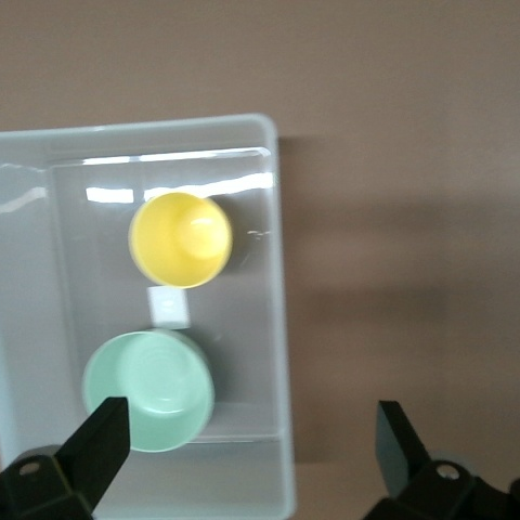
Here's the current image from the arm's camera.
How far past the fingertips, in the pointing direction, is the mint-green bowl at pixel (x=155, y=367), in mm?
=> 264
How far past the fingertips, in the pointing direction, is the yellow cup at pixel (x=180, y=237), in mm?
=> 239
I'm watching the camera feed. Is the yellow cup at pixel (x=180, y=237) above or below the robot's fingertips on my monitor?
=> above
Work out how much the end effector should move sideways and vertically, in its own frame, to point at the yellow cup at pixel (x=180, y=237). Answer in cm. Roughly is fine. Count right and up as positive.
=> -8, 7
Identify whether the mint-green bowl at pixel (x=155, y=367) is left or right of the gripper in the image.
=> left
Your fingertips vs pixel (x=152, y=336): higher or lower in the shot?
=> lower
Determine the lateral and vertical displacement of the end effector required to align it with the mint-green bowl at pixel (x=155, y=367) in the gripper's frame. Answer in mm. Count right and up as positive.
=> -120, -68
